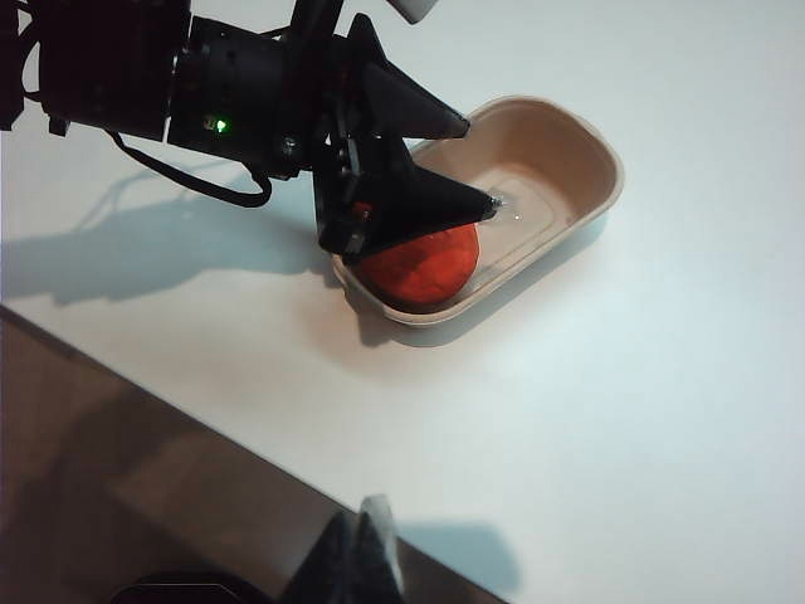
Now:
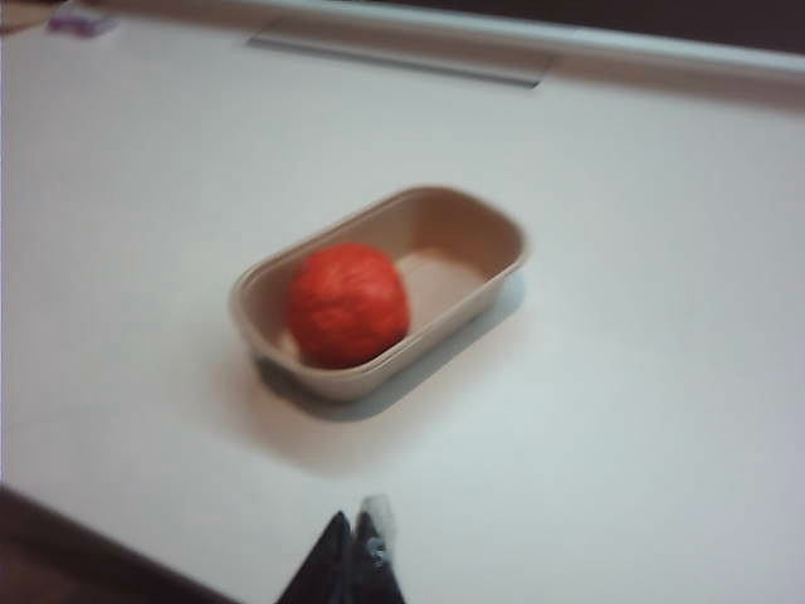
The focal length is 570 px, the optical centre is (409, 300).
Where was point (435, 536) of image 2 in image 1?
[492, 463]
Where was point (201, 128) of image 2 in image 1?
out of view
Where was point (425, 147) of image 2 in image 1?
[522, 26]
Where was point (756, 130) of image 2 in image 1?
out of view
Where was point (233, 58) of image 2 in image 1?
out of view
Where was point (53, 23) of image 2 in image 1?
out of view
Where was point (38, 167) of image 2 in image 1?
hidden
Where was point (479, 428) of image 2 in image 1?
[543, 367]
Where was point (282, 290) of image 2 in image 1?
hidden
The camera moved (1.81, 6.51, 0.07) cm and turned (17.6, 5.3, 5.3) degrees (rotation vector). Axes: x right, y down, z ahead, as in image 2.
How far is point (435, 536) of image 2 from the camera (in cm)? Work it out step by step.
Same point in image 1: (492, 463)
Lens distortion: small
Without the rotation = (492, 463) rotated by (-17.6, -5.3, -5.3) degrees = (472, 667)
Shift in y = 667 - 536 = 131 px
Pixels from centre = 667 - 300 = 367 px
Depth = (focal length * move down - pixels from centre * move ahead) / shift = (570 * 6.51 - 367 * 0.07) / 131 = (3710.7 - 25.69) / 131 = 3685.01 / 131 = 28.1 cm
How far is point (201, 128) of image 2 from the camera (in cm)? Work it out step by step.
Same point in image 1: out of view, so can't triangulate
Estimated depth ~ 57.0 cm
